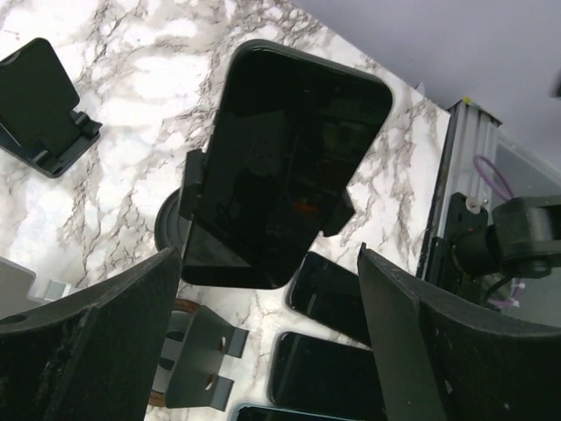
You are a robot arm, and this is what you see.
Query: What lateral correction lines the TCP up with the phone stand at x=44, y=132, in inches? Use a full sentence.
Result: To be in line with the phone stand at x=44, y=132, the fingertips should slide 8.1 inches to the left.
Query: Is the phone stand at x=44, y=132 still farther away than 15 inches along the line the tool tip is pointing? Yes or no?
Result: No.
